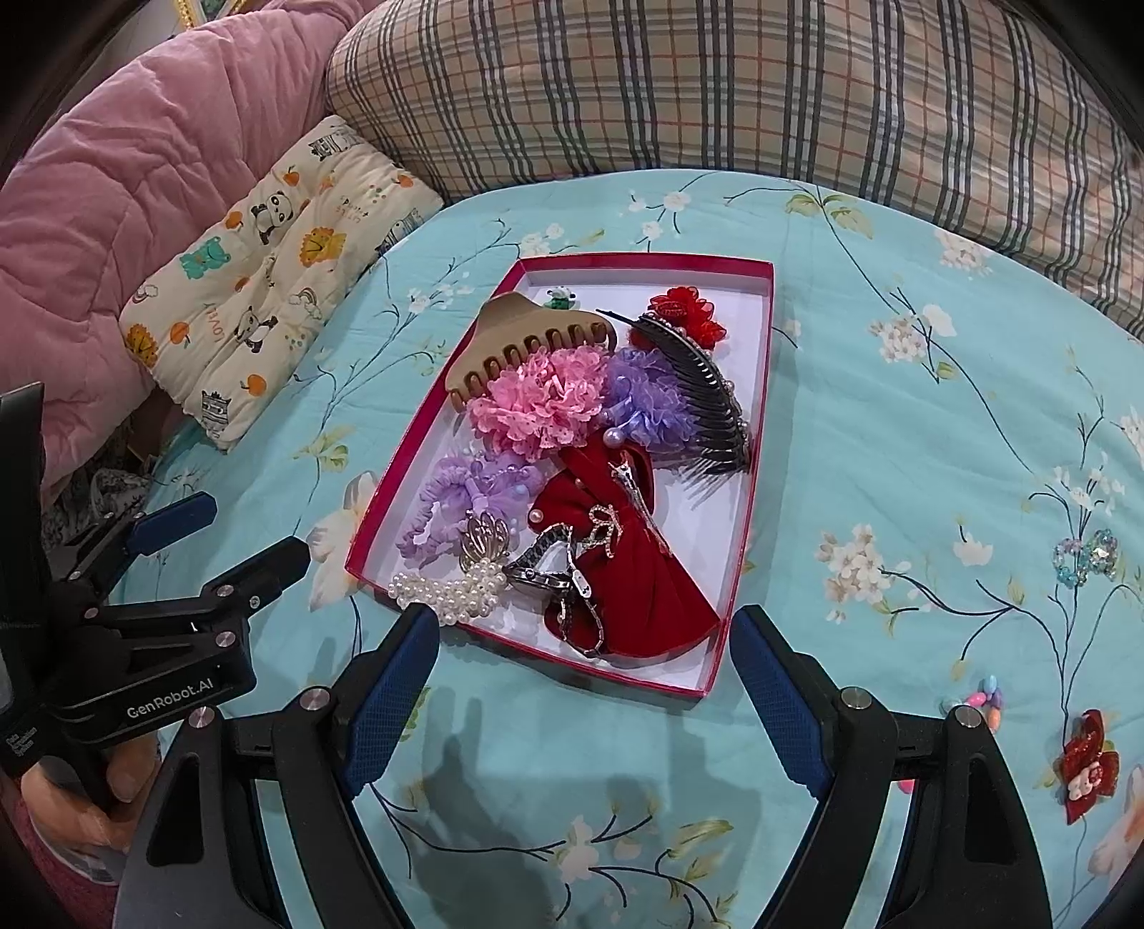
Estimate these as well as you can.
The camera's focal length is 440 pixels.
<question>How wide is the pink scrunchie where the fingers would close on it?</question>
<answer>0.085 m</answer>
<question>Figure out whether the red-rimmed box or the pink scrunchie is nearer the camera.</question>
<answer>the pink scrunchie</answer>
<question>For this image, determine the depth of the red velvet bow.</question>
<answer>0.196 m</answer>
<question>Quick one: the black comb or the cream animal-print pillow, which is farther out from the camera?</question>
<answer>the cream animal-print pillow</answer>
